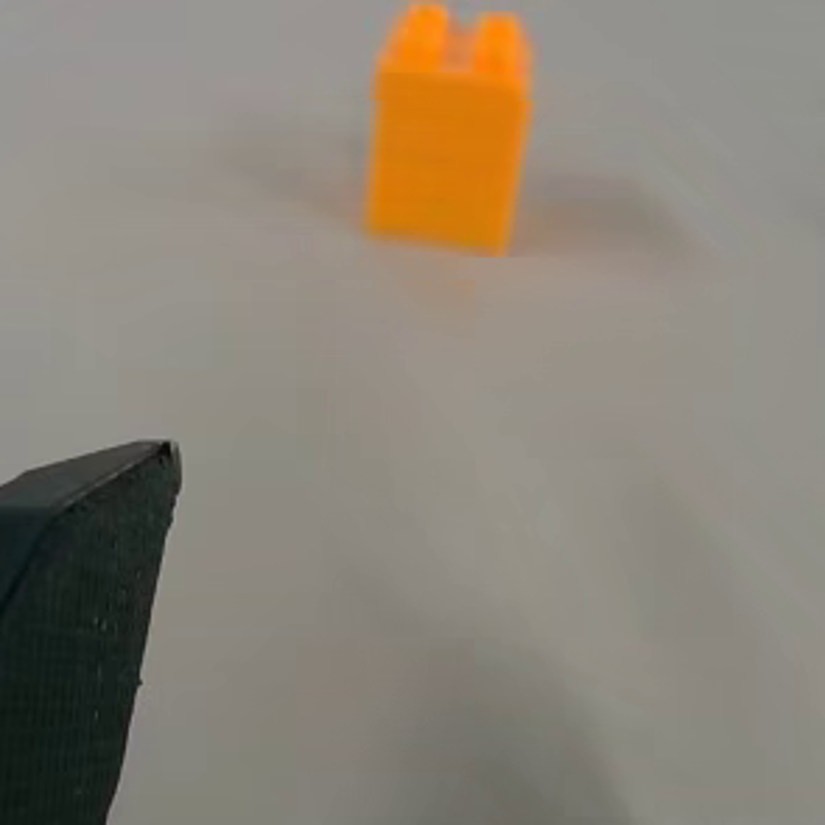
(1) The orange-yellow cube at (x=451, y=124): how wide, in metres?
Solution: 0.030 metres, roughly.
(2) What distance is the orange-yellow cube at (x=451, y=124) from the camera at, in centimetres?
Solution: The camera is 22.1 centimetres from the orange-yellow cube at (x=451, y=124).
